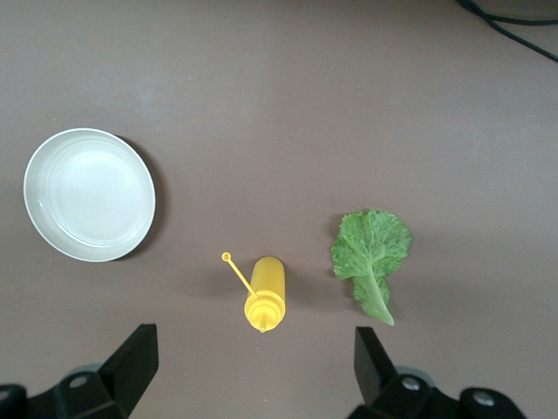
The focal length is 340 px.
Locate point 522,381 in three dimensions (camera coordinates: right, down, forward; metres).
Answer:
(0.391, 0.275, 0.542)

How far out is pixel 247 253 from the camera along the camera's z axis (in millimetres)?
527

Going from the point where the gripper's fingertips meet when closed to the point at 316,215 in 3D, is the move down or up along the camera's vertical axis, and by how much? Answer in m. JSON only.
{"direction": "up", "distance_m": 0.054}

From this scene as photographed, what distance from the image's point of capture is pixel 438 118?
18.95 inches

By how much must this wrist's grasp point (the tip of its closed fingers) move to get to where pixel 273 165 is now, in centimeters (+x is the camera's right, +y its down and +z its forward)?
(-0.1, -12.8, 33.9)

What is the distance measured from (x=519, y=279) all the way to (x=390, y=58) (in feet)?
1.271

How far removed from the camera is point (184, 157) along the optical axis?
50.7 cm

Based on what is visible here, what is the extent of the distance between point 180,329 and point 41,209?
0.936ft

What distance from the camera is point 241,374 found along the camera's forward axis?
0.563 meters

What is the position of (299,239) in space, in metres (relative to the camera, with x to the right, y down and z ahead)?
(0.028, 0.044, 0.521)

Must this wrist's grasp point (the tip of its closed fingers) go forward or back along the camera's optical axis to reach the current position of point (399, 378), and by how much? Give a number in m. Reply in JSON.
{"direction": "back", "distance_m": 0.056}

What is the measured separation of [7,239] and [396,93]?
0.647 metres

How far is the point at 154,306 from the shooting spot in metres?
0.550

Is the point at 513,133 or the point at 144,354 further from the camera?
the point at 513,133

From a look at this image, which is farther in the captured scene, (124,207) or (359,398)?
(359,398)

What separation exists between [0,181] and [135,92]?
0.862ft

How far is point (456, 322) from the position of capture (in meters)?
0.531

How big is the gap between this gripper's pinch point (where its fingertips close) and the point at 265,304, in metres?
0.224

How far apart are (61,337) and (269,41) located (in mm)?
584

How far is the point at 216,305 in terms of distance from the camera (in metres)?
0.545

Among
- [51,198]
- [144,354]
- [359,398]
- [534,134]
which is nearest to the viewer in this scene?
[144,354]

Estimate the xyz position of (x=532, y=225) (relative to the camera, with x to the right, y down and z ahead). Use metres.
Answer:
(0.376, 0.022, 0.500)

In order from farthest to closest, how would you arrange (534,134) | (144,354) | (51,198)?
(51,198), (534,134), (144,354)

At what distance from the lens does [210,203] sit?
0.517 meters

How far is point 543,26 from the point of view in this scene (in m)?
0.456

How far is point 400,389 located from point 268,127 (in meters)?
0.434

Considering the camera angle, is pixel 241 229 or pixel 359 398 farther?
pixel 359 398
